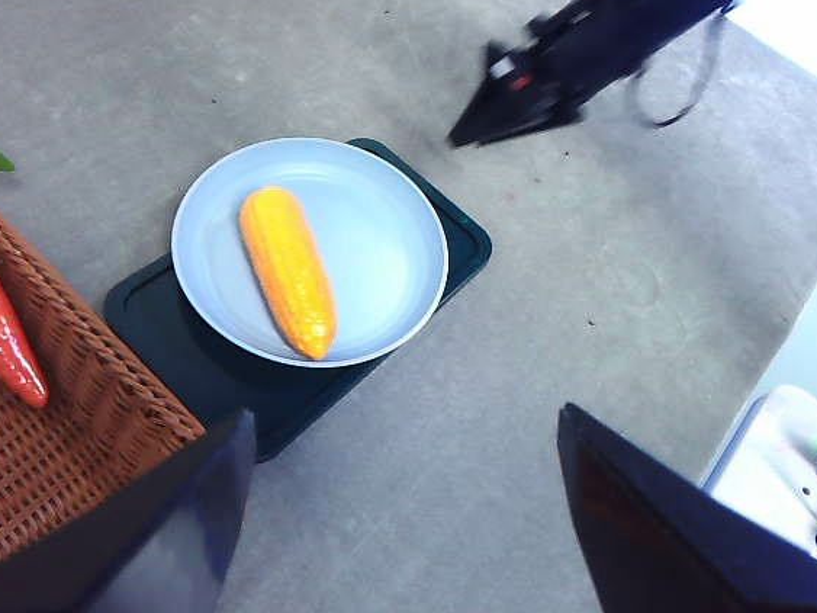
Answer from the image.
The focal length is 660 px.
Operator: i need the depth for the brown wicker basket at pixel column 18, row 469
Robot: 38.2 centimetres
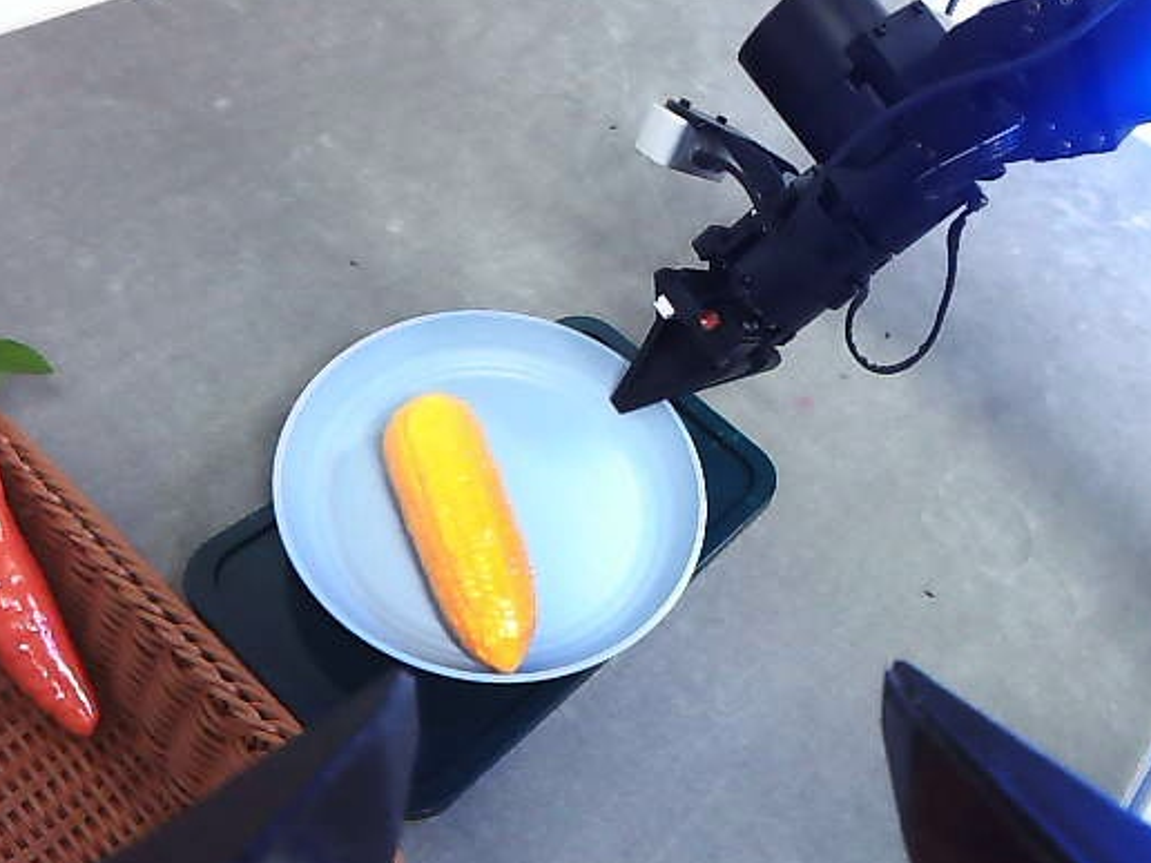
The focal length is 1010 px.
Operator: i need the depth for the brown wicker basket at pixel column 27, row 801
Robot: 38.8 centimetres
